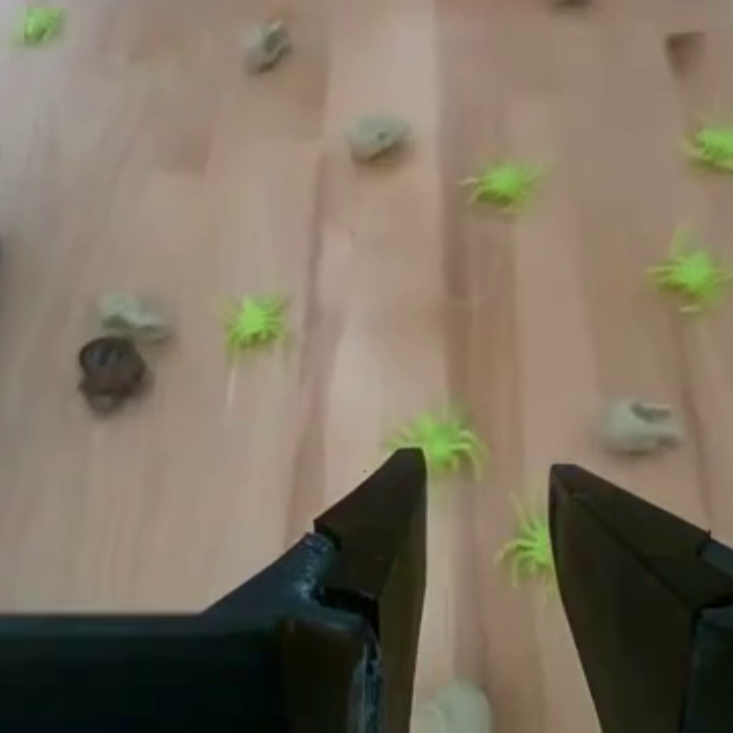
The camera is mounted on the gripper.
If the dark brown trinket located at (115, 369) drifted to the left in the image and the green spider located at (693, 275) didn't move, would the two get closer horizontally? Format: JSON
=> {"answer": "no"}
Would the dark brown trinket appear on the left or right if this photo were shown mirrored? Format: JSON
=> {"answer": "right"}
